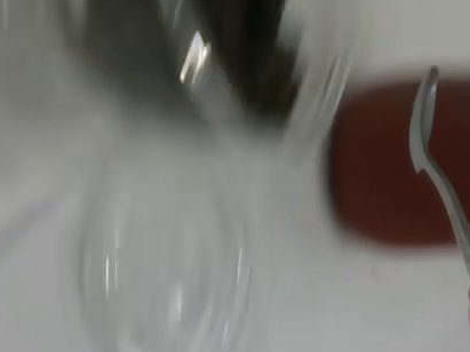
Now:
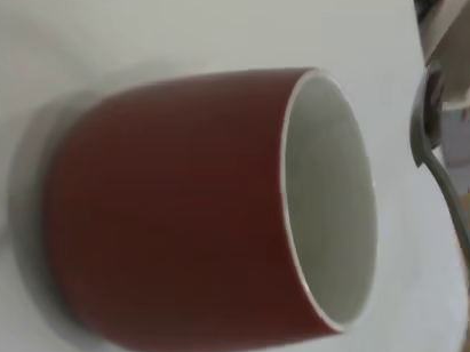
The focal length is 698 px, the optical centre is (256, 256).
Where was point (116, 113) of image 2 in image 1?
[404, 83]
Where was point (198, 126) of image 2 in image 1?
[463, 92]
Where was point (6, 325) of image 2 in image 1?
[312, 188]
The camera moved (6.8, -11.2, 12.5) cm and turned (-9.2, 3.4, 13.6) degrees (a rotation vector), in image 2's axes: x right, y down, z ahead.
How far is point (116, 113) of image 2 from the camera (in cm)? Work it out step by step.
In image 1: (404, 83)
Lens distortion: small
With the camera's turn undone = (404, 83) rotated by (9.2, -3.4, -13.6) degrees = (308, -66)
Shift in x = 308 - 116 = 192 px
Pixels from centre = 308 - 256 = 52 px
Depth = (focal length * move right - pixels from centre * move ahead) / shift = (698 * 6.8 - 52 * 12.5) / 192 = (4746.4 - 650) / 192 = 4096.4 / 192 = 21.3 cm
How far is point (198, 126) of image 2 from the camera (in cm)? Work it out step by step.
In image 1: (463, 92)
Lens distortion: small
With the camera's turn undone = (463, 92) rotated by (9.2, -3.4, -13.6) degrees = (370, -70)
Shift in y = -70 - 126 = -196 px
Pixels from centre = -70 - 256 = -326 px
Depth = (focal length * move down - pixels from centre * move ahead) / shift = (698 * (-11.2) - (-326) * 12.5) / (-196) = (-7817.6 - (-4075)) / (-196) = -3742.6 / (-196) = 19.1 cm
